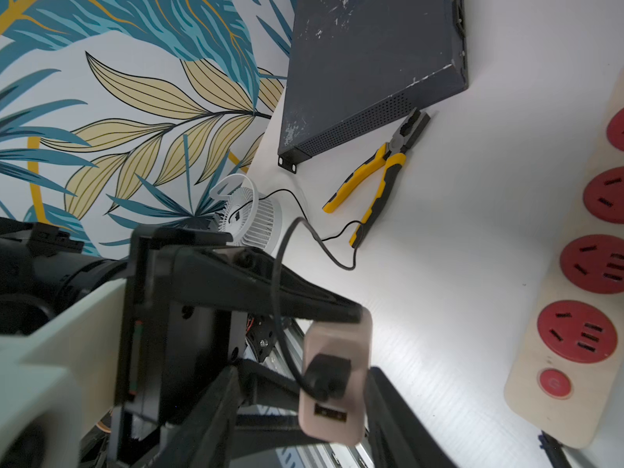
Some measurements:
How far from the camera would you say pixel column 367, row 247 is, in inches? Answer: 13.6 in
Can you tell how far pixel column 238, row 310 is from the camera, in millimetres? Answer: 107 mm
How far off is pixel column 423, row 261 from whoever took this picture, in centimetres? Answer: 29.2 cm
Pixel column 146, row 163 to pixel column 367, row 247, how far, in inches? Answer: 20.4 in
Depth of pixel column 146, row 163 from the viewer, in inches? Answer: 22.2 in
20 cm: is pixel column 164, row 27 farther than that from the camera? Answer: yes
